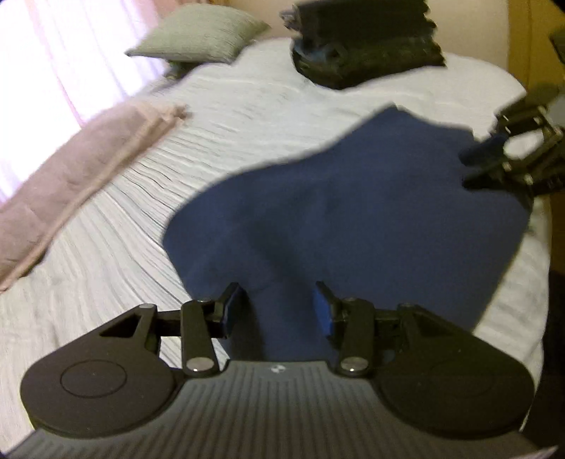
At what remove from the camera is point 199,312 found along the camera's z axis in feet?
0.307

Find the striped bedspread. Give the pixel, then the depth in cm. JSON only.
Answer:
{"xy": [247, 106], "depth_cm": 47.2}

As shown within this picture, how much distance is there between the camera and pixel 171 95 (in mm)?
643

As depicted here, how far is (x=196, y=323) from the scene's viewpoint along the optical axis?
0.279 feet

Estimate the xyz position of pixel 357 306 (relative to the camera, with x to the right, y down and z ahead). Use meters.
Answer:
(0.029, 0.028, 0.094)

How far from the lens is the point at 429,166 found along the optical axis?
219 millimetres

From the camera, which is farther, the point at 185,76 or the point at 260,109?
the point at 185,76

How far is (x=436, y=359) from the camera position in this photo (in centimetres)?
5.6

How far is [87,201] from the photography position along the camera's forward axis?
37.8 cm

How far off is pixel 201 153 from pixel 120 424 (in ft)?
1.318

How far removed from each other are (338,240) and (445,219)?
0.274ft

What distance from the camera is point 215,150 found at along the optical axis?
381mm

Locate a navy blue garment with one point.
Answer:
(353, 197)

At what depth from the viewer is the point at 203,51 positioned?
621mm

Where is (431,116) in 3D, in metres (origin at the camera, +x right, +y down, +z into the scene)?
(0.222, -0.173, 0.316)

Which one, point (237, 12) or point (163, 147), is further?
point (237, 12)

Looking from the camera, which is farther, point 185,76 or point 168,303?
point 185,76

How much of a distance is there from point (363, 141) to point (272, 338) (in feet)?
0.740

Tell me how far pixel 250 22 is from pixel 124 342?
98.1 centimetres
